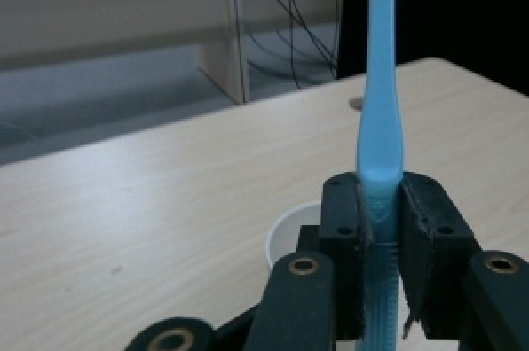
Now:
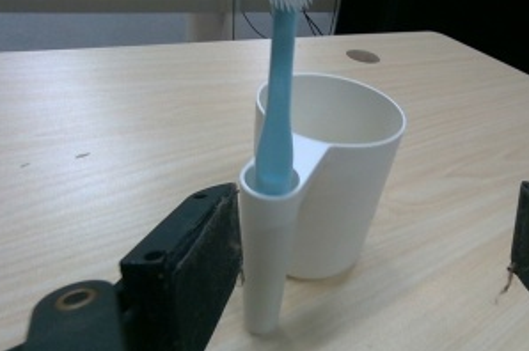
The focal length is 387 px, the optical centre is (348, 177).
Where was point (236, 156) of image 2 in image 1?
[253, 251]
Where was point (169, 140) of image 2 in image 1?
[191, 240]
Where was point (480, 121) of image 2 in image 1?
[484, 169]
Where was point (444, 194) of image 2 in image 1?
hidden
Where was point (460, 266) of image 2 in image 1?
out of view
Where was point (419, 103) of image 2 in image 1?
[423, 156]
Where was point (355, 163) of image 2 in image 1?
hidden
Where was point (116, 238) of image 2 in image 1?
out of view
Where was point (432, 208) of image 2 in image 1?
hidden
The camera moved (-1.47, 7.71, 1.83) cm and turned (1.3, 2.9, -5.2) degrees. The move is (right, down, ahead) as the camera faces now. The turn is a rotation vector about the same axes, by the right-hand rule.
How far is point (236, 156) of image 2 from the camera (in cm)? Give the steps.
Same point in image 1: (253, 251)
Lens distortion: small
With the camera's turn undone = (253, 251) rotated by (-1.3, -2.9, 5.2) degrees = (225, 251)
Parallax in y = 251 - 156 = 95 px
Pixels from centre = 251 - 177 = 74 px
Depth = (focal length * move down - pixels from centre * move ahead) / parallax = (387 * 7.71 - 74 * 1.83) / 95 = (2983.77 - 135.42) / 95 = 2848.35 / 95 = 30.0 cm
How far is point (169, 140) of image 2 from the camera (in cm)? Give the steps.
Same point in image 1: (191, 240)
Lens distortion: small
With the camera's turn undone = (191, 240) rotated by (-1.3, -2.9, 5.2) degrees = (161, 235)
Parallax in y = 235 - 140 = 95 px
Pixels from centre = 235 - 177 = 58 px
Depth = (focal length * move down - pixels from centre * move ahead) / parallax = (387 * 7.71 - 58 * 1.83) / 95 = (2983.77 - 106.14) / 95 = 2877.63 / 95 = 30.3 cm
